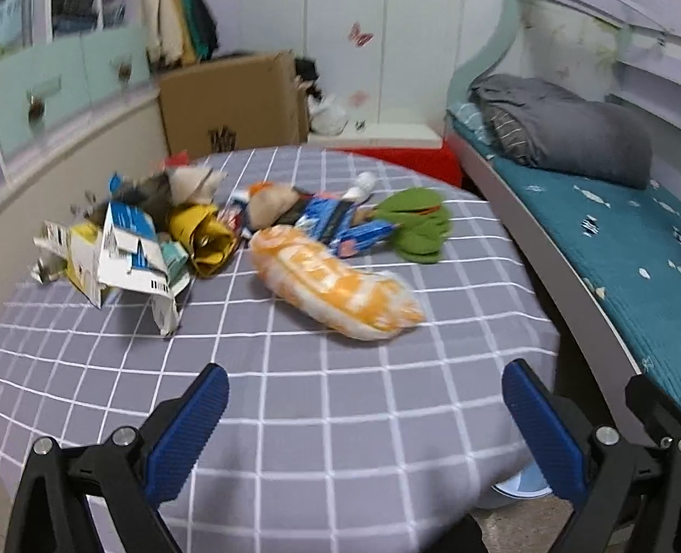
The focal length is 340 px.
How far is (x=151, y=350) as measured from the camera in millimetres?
217

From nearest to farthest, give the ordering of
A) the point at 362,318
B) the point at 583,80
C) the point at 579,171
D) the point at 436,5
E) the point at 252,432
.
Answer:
the point at 252,432 < the point at 362,318 < the point at 579,171 < the point at 436,5 < the point at 583,80

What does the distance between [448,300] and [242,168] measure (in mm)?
353

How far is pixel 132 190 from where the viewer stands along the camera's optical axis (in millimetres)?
251

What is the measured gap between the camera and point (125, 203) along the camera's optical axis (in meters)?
0.25

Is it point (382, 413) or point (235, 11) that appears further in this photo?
point (235, 11)

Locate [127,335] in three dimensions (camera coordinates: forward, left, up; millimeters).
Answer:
(227, 172, -48)

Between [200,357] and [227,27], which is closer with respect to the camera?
[200,357]

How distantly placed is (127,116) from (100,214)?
826 mm

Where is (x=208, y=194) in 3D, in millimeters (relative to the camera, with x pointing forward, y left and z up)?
(295, 127, 77)

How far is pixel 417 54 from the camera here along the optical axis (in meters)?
1.42

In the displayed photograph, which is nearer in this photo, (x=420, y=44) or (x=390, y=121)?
(x=420, y=44)

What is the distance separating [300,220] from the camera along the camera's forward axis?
30.5cm

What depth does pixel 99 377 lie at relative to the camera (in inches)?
7.69

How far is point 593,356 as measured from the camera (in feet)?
2.04

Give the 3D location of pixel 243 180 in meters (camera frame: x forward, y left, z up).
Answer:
(0.421, 0.130, 0.127)

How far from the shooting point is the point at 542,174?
1.11 m

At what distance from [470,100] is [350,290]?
1.77 meters

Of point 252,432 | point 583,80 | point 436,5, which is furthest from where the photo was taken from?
point 583,80

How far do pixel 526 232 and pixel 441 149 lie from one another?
69.4 centimetres

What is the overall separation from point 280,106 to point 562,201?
1.01 metres

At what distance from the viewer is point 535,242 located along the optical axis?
2.984ft

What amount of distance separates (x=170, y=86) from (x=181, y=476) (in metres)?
1.20
